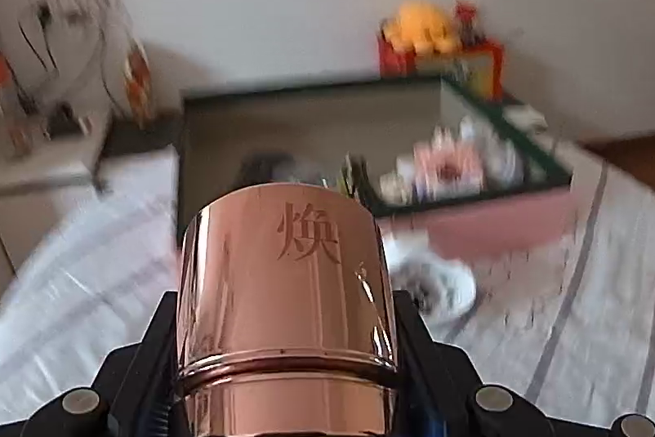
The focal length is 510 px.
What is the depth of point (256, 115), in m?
0.501
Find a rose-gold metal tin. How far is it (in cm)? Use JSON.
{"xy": [286, 335], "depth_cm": 7.9}
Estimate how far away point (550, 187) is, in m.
0.316
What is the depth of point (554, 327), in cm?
26.8
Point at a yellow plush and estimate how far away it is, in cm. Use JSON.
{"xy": [422, 28], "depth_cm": 125.4}
